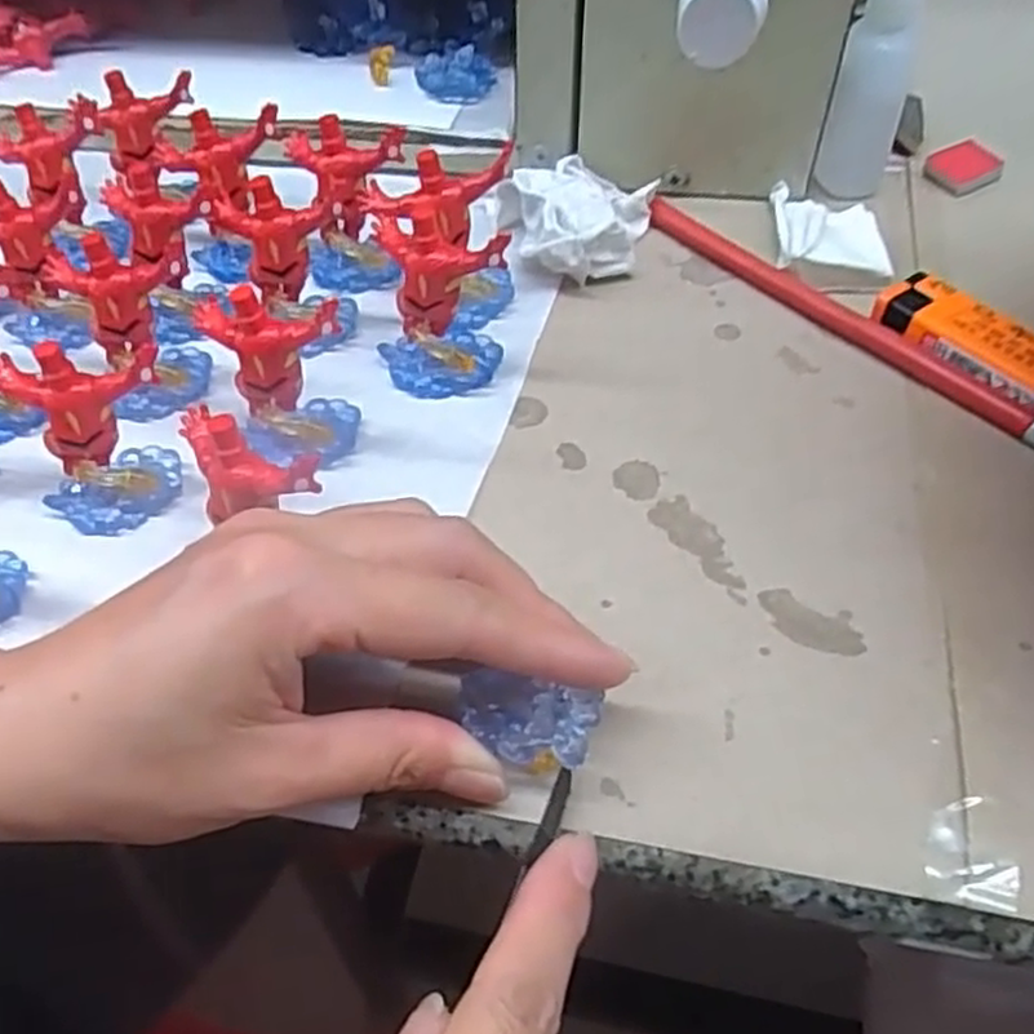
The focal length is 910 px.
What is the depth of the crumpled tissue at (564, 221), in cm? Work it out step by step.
Endpoints: (474, 206), (635, 262)
Actual size ≈ 5.9 cm
Size in the image = √((635 − 474)² + (262 − 206)²) = 170 px
Distance from the camera = focal length × actual size / size in the image = 910 × 5.9 / 170 = 31.6 cm
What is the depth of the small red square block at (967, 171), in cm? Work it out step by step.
Endpoints: (927, 180), (996, 154)
Actual size ≈ 2.6 cm
Size in the image = √((996 − 927)² + (180 − 154)²) = 74 px
Distance from the camera = focal length × actual size / size in the image = 910 × 2.6 / 74 = 32.0 cm
